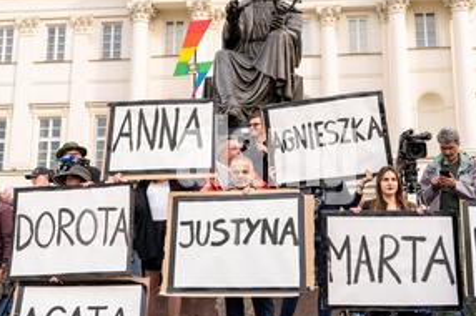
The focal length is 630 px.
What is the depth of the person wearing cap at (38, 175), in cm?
672.3
